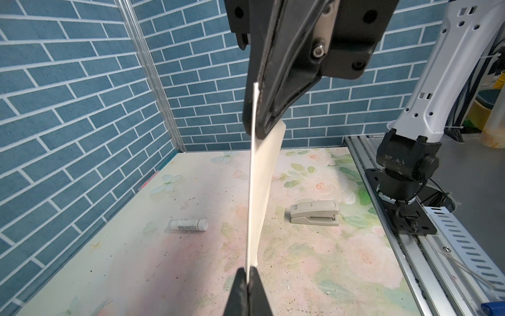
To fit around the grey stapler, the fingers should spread 5.0 cm.
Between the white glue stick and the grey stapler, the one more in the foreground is the grey stapler.
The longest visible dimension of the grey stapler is 9.9 cm.
